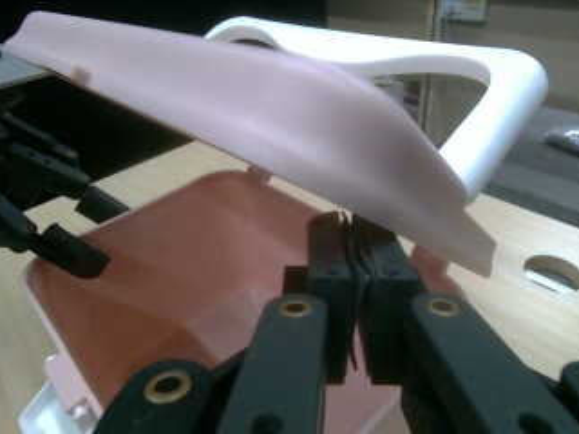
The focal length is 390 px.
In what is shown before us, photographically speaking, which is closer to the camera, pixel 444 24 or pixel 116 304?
pixel 116 304

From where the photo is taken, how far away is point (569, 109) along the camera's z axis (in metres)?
1.36

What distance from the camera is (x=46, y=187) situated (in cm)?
27.5

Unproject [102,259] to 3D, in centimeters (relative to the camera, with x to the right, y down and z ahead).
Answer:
(-11.8, 2.7, 25.3)

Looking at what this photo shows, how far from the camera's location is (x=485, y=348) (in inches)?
2.32

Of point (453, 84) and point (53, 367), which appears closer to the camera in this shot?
point (53, 367)

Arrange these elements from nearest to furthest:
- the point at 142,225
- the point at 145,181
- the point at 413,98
1. the point at 142,225
2. the point at 145,181
3. the point at 413,98

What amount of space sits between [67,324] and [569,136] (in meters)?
2.14

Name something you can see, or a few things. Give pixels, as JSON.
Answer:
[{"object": "tilted lid", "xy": [270, 116]}]

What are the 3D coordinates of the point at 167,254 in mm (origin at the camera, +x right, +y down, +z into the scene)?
(-94, 29, 307)

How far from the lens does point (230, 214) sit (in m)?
0.33

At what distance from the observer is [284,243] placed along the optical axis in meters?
0.32

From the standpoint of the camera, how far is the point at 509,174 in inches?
64.14

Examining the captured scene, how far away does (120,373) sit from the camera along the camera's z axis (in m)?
0.31

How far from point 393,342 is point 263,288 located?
0.29 meters

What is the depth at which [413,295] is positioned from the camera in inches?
2.97

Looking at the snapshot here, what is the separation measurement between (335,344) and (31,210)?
0.57m

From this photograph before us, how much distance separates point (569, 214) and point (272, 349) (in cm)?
167.4
